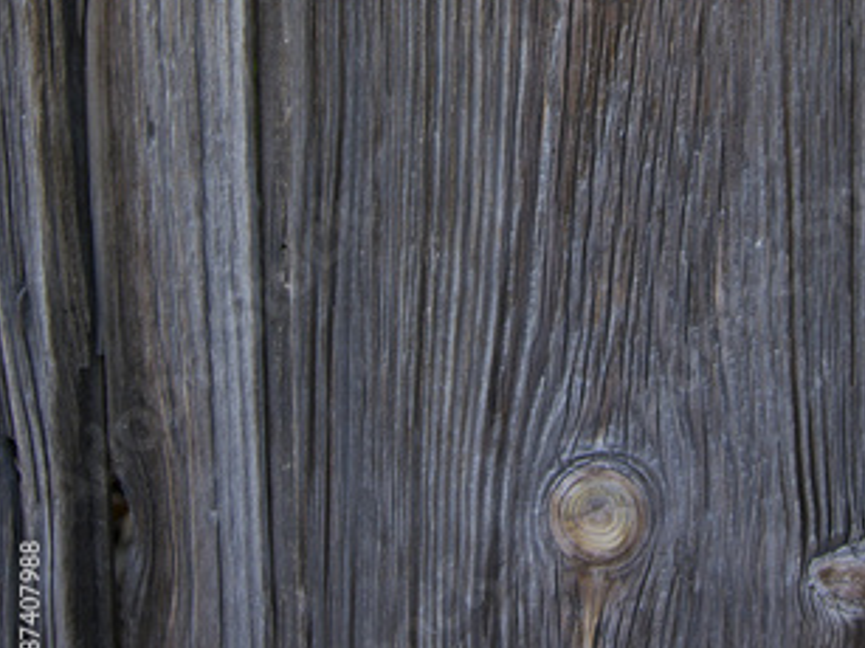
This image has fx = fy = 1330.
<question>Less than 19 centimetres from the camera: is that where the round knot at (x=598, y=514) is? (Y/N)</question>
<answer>N</answer>
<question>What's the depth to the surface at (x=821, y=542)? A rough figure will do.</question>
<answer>About 35 centimetres</answer>
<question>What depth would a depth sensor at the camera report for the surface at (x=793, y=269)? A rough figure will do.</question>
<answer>About 35 centimetres</answer>
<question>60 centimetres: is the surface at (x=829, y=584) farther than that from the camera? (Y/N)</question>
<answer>N</answer>
